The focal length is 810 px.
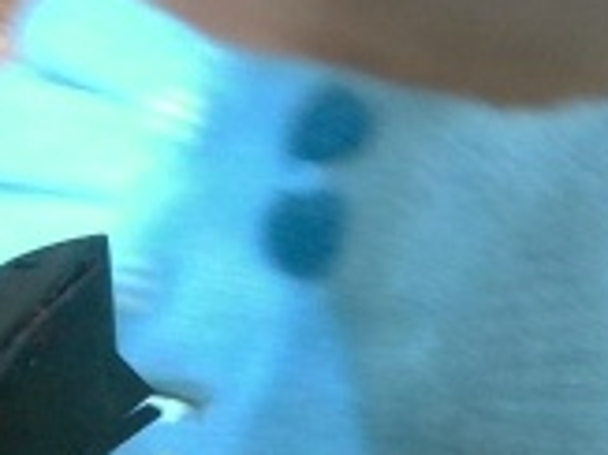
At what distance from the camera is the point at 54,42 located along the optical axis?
0.15 m

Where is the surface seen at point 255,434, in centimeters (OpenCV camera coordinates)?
(-0.7, 3.1, 11.9)

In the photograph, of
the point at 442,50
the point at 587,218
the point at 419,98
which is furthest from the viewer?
the point at 442,50

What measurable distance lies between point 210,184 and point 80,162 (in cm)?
2.5

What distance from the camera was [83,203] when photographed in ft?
0.45

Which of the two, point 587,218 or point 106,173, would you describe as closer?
point 587,218

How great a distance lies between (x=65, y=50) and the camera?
0.481 feet

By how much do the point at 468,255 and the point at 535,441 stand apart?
0.03m

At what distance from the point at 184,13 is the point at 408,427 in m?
0.14

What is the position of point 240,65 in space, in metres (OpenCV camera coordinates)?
(-0.011, -0.027, 0.140)

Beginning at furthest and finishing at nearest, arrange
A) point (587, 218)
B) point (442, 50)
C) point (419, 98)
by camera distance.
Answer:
point (442, 50)
point (419, 98)
point (587, 218)

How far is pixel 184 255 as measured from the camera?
0.424 feet

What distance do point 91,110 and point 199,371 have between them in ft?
0.16

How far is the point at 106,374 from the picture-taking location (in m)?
0.10

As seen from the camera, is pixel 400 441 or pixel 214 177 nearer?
pixel 400 441

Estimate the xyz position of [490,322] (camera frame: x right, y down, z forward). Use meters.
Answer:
(0.025, 0.013, 0.107)

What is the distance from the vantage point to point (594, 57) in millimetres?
135

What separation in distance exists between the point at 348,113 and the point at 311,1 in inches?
1.92

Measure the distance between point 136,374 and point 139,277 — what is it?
17mm

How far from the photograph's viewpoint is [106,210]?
13.6cm

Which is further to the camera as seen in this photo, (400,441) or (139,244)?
(139,244)

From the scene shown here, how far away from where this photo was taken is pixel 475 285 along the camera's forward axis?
0.11 m

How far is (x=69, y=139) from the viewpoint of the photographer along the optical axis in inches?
5.55
